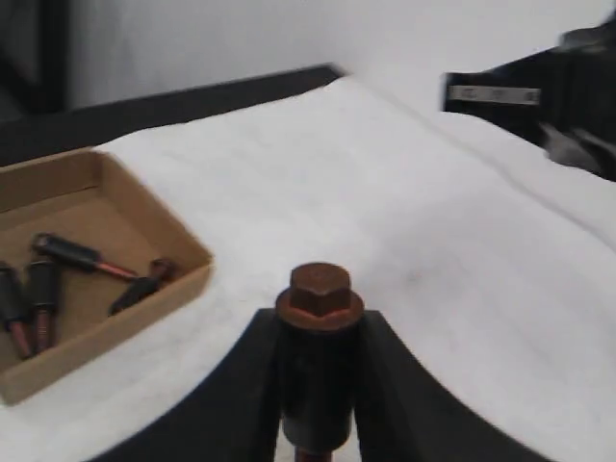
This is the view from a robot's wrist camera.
From the camera's point of view, is the cloth at column 462, row 242 more than 20 cm away? (Y/N) Y.
What's the depth of the surface at column 328, row 282 in this frame? It's 10.6 cm away.
How far into the scene is the cardboard box at column 116, row 328, counting from the camera? Approximately 31.7 cm.
Given the surface at column 457, row 241 and the surface at column 397, row 19, return the one closer to the camera. The surface at column 457, row 241 is closest.
I want the one farther from the camera, the surface at column 71, row 147 or the surface at column 422, row 74. The more distant is the surface at column 422, row 74.
Estimate the distance between the camera and the surface at column 34, row 202. About 39.5 cm from the camera.
